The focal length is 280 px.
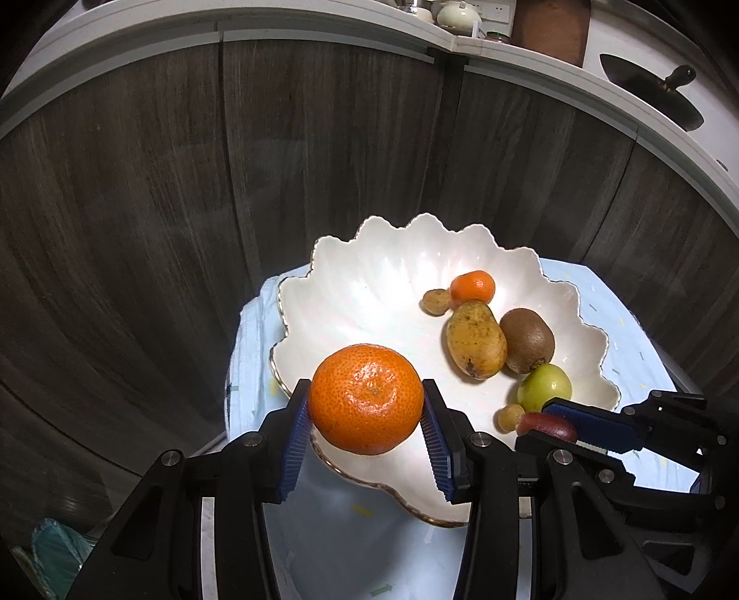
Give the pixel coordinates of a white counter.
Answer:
[322,28]

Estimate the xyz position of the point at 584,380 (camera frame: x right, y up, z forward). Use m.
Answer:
(0.197, -0.059, 0.193)

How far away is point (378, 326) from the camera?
260 mm

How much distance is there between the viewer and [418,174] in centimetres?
55.8

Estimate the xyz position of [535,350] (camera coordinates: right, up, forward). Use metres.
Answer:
(0.141, -0.030, 0.206)

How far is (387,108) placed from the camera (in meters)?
0.373

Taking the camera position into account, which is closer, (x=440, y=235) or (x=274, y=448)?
(x=274, y=448)

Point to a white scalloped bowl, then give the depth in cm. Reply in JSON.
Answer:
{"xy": [370, 277], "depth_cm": 26.7}

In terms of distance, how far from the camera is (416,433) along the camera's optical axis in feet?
0.639

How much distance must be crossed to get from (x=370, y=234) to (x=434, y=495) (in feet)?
0.738

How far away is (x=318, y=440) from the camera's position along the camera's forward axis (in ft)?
0.419

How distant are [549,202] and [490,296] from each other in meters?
0.332

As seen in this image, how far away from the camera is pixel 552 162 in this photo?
372mm

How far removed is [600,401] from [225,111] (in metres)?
0.443

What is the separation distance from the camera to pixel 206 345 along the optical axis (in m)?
0.378

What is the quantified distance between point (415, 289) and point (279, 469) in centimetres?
24.4

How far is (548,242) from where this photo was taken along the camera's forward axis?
46.3cm

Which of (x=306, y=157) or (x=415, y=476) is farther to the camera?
(x=306, y=157)
